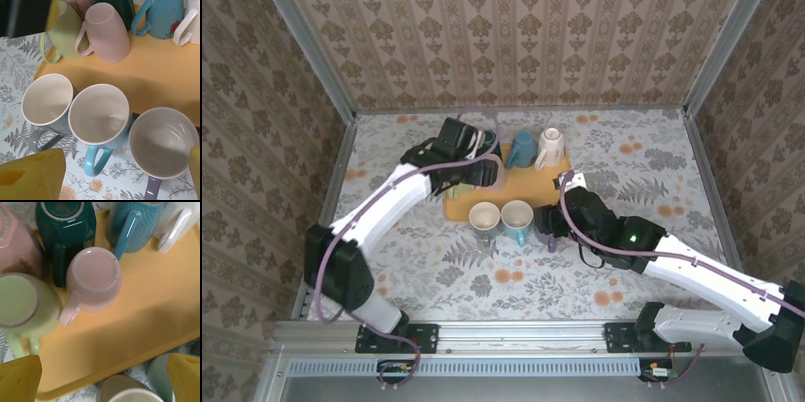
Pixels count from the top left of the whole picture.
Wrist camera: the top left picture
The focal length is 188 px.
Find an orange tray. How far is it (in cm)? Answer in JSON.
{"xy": [176, 72], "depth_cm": 36.2}
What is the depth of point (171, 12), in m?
0.348
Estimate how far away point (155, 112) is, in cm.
25.2
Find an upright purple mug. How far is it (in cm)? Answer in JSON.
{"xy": [164, 143], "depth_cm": 30.3}
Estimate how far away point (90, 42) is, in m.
0.364
